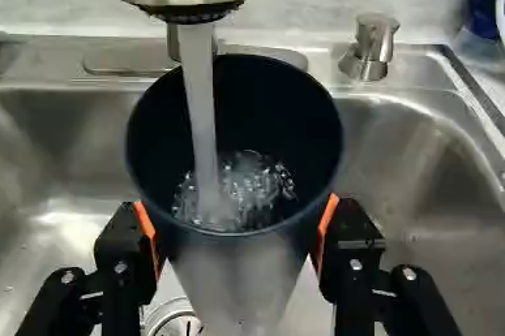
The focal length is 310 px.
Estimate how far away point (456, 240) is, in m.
0.289
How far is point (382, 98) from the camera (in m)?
0.329
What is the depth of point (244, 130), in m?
0.167
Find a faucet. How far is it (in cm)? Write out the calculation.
Location: (367, 59)
Opposite edges: (359, 79), (379, 13)
Size in pixels = sqrt((379 - 359)^2 + (79 - 13)^2) = 69 px
True size ≈ 7.0 cm
Distance from the camera = focal length * true size / size in pixels = 310 * 7.0 / 69 = 31.4 cm
